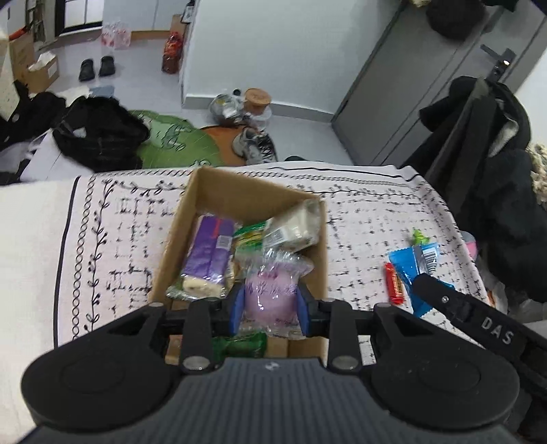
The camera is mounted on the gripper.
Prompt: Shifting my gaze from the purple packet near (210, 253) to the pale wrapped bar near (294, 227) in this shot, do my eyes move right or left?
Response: right

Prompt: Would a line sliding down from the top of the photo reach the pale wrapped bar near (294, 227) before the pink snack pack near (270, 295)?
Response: yes

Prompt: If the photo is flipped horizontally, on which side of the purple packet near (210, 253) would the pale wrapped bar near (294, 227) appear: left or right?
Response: left

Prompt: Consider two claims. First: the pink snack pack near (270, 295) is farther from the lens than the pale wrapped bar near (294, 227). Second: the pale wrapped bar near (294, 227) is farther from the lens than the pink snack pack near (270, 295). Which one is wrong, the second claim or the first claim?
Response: the first claim

